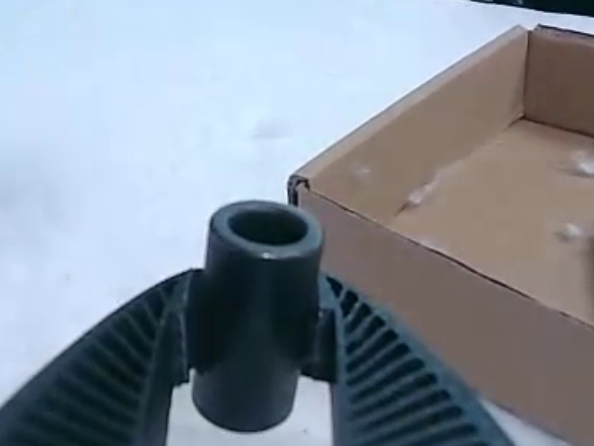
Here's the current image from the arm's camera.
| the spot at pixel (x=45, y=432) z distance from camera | 8.9 cm |
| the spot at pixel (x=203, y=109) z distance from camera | 33.2 cm |
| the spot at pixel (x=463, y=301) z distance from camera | 18.4 cm |
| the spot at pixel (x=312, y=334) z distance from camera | 12.3 cm |
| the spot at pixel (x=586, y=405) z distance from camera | 17.3 cm |
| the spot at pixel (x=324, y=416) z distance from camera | 18.9 cm |
